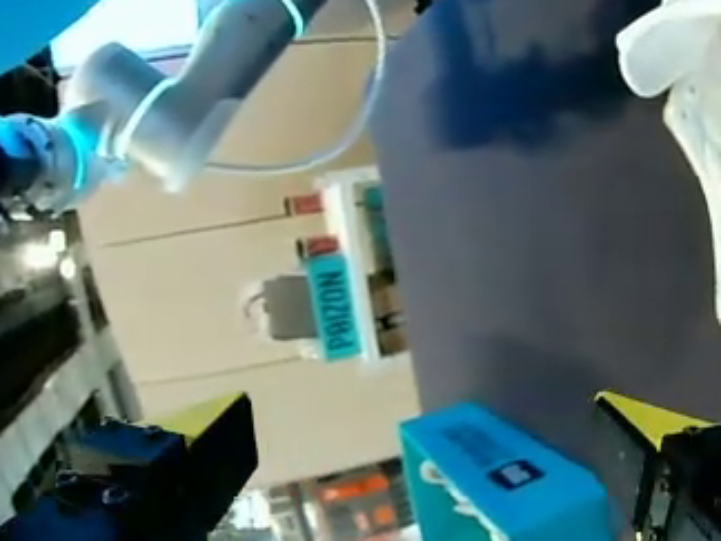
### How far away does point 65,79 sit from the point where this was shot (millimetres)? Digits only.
1676

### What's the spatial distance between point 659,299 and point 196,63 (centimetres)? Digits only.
48.7

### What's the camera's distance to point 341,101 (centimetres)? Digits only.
212.4

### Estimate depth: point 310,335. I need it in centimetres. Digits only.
190.6

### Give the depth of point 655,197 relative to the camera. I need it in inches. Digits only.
12.7

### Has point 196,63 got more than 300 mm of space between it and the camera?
yes

